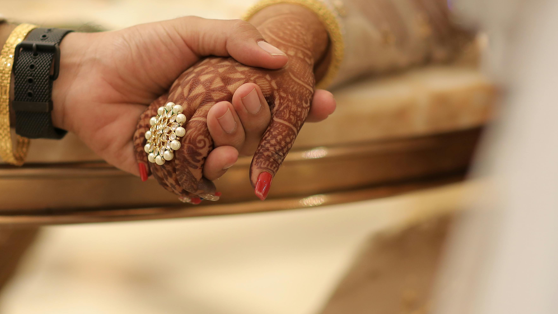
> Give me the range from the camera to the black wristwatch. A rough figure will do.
25 inches.
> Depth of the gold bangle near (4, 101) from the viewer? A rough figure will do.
25 inches.
